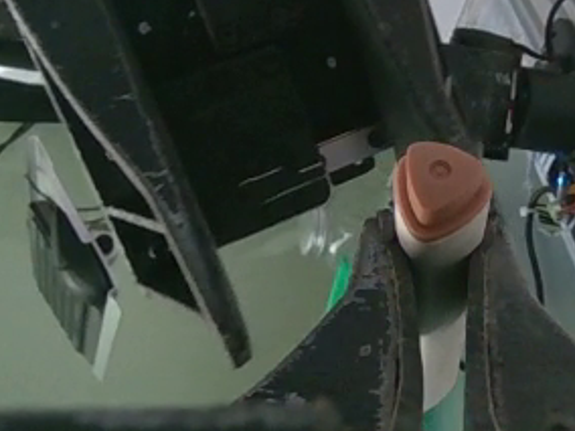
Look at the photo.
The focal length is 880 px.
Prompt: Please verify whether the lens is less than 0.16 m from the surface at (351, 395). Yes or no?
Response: Yes

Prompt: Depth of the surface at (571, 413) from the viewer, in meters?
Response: 0.072 m

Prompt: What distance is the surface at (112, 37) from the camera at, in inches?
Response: 8.5 in

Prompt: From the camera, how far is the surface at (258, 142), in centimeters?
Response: 24.6 cm

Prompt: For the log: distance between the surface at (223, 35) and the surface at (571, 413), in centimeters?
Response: 18.4 cm

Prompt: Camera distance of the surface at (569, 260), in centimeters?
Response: 64.8 cm

